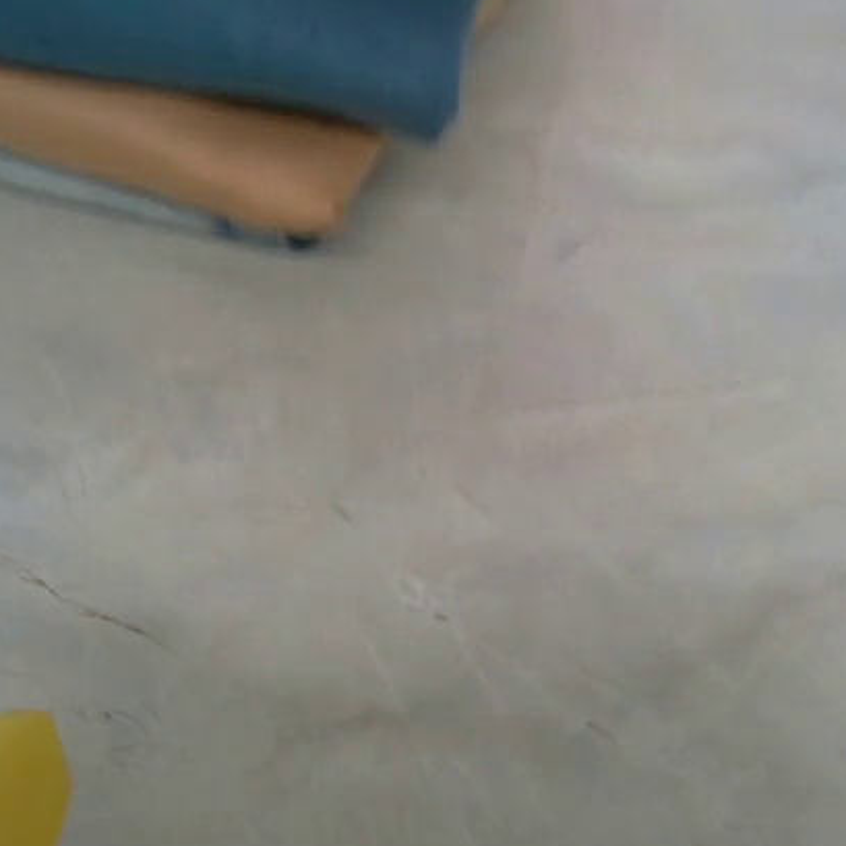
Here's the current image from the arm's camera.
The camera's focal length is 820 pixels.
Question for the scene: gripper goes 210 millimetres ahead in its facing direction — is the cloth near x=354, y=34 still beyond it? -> no
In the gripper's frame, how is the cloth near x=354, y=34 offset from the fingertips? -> Move the gripper 20 millimetres left, 76 millimetres up and 91 millimetres forward.
